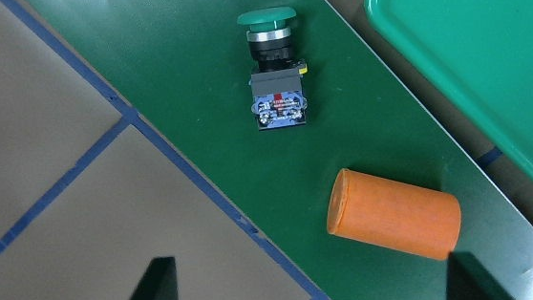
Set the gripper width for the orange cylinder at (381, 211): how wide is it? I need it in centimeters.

A grasp on the orange cylinder at (381, 211) requires a jaw opening of about 4.5 cm.

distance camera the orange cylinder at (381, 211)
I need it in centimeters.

From the lens, the orange cylinder at (381, 211) is about 30.0 cm away.

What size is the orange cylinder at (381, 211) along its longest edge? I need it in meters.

The estimated length of the orange cylinder at (381, 211) is 0.088 m.

